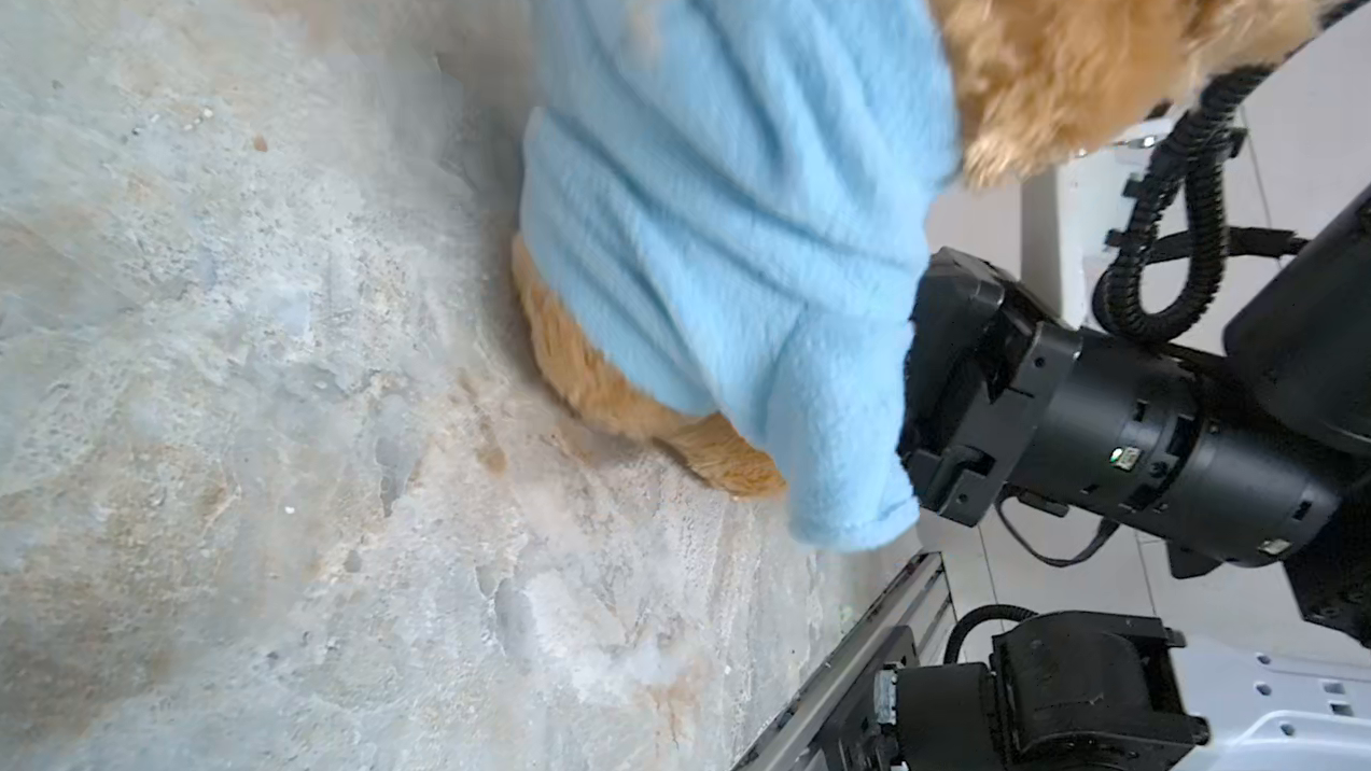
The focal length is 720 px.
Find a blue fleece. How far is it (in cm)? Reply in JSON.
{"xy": [742, 153], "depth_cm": 15.1}
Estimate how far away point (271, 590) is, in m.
0.15
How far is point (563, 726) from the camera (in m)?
0.22
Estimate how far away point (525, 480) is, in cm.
22.9
